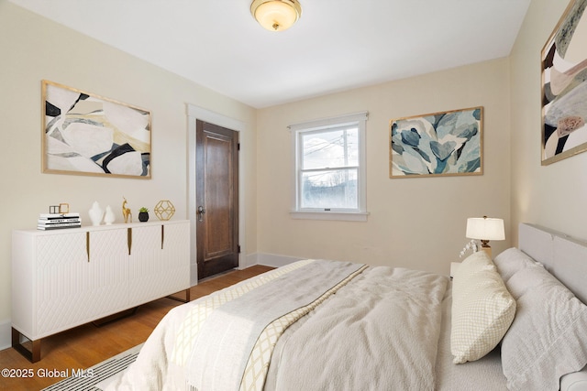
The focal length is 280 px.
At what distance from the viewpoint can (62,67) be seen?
8.30 feet

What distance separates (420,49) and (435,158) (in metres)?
1.28

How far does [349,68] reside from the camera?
11.1 ft

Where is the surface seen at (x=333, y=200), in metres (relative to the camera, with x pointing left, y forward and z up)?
(-0.62, 4.31, -0.09)

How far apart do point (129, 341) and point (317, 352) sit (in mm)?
1998

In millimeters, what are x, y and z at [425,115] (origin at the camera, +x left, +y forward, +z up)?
(-1676, 3520, 1016)

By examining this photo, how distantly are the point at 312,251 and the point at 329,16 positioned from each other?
3.17 m

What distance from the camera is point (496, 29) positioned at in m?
2.61

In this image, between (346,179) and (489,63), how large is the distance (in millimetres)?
2181

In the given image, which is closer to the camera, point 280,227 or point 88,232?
point 88,232

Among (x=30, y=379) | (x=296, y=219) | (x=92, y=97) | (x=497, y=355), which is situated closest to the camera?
(x=497, y=355)

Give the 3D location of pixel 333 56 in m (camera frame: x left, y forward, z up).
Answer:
(-0.45, 3.09, 1.56)

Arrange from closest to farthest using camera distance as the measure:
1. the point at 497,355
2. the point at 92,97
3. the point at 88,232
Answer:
the point at 497,355, the point at 88,232, the point at 92,97

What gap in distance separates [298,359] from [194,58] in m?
3.23

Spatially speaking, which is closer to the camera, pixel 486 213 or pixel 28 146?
pixel 28 146

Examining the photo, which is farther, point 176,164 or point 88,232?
point 176,164

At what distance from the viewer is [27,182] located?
7.61 feet

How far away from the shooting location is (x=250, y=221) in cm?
482

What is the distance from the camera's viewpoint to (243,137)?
4.63 meters

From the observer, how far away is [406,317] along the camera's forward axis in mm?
1321

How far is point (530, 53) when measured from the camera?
7.46 feet

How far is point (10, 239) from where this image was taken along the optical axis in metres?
2.23

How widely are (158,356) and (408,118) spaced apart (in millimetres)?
3616
